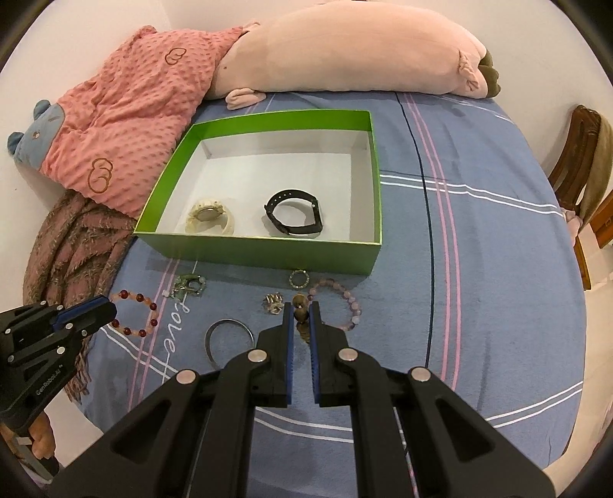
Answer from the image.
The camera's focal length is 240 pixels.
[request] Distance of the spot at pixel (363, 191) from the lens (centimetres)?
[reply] 29.8 cm
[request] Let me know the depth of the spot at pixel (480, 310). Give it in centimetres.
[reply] 21.2 cm
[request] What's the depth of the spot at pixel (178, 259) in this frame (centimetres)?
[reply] 29.6 cm
